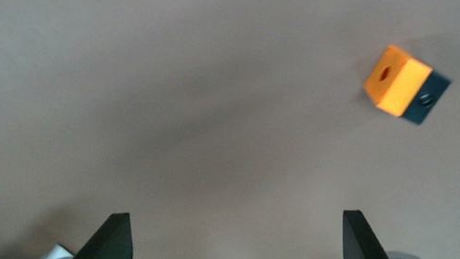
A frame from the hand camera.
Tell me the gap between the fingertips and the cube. 344 millimetres.
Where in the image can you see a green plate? Not in view.
